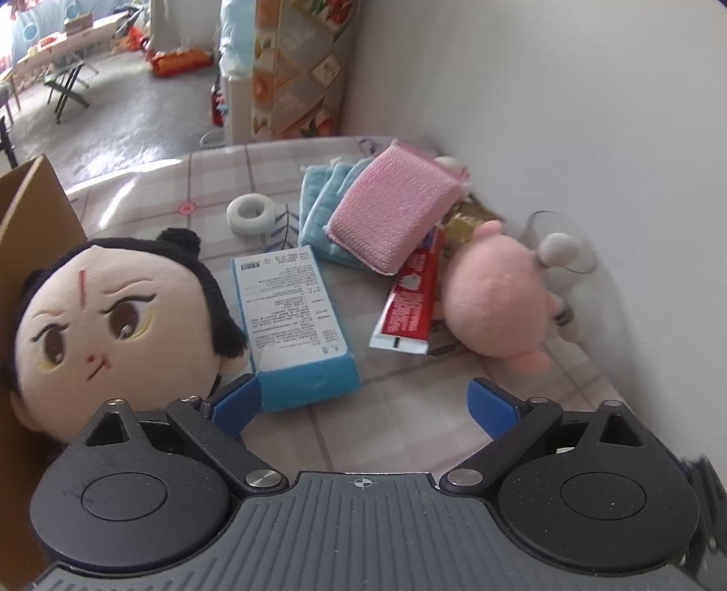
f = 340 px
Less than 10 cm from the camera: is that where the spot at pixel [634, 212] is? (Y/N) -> N
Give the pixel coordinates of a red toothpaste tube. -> [409, 299]
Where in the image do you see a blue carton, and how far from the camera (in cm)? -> [291, 318], 22.6 cm
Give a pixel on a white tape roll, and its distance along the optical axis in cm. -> [251, 214], 29.7 cm
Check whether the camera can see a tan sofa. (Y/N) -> N
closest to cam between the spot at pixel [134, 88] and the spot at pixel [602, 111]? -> the spot at pixel [602, 111]
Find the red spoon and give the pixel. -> There isn't a red spoon in this view.
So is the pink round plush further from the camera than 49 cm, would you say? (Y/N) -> N
